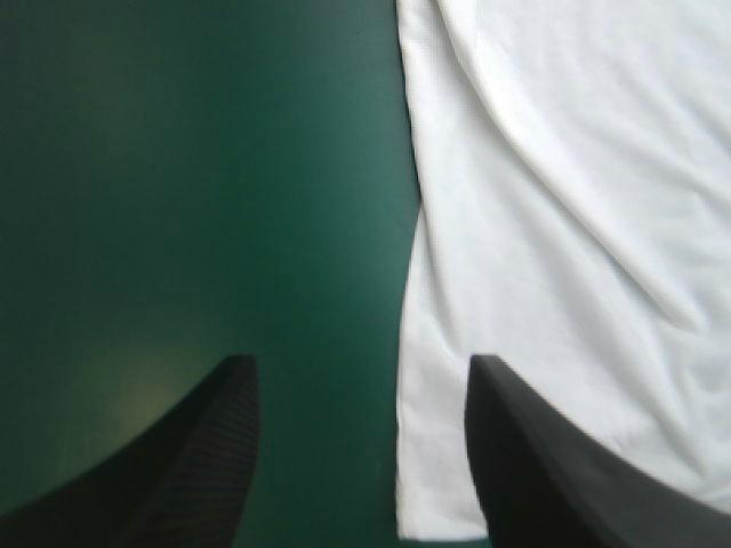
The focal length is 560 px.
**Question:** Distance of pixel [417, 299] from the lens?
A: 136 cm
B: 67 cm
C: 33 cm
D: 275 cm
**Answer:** C

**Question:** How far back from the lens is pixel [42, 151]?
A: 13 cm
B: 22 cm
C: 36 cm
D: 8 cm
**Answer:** C

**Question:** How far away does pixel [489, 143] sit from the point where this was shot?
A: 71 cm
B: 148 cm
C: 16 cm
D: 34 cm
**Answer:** D

